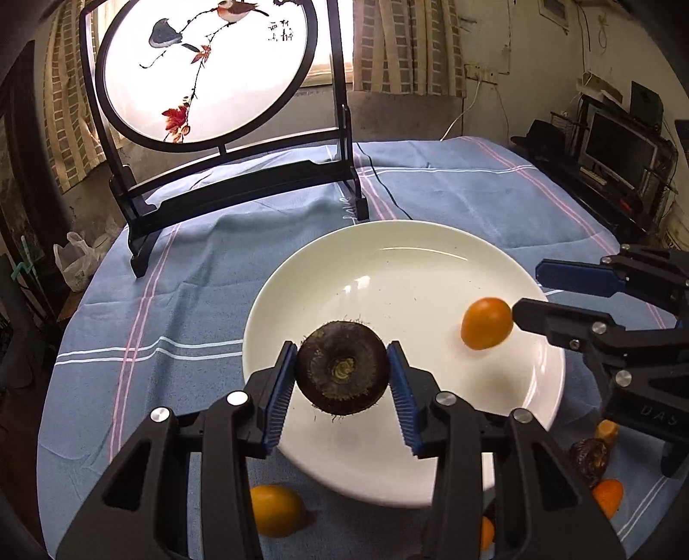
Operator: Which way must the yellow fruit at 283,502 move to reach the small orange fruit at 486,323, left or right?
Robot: right
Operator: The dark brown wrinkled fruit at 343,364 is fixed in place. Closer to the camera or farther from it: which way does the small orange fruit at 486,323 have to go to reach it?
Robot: closer
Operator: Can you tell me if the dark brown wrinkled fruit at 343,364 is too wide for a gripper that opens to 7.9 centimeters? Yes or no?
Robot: no
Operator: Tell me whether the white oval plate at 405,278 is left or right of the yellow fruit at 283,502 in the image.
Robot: right
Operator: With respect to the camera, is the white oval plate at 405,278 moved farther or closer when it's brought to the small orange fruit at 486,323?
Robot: closer
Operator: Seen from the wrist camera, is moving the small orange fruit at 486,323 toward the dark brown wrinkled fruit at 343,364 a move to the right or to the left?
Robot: left
